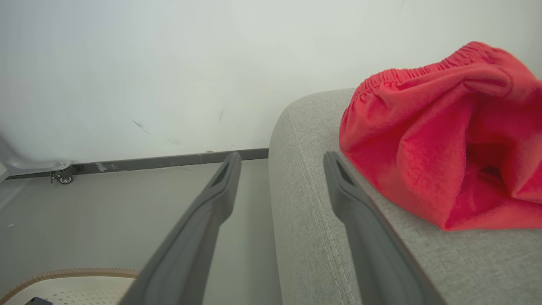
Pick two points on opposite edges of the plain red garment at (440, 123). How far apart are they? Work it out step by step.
Physical size ≈ 12.2 cm
Endpoints: (440, 62), (440, 227)
Size in the image = 227 - 62 = 165 px
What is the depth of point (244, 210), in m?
0.656
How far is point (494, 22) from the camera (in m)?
0.554
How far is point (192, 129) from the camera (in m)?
0.732
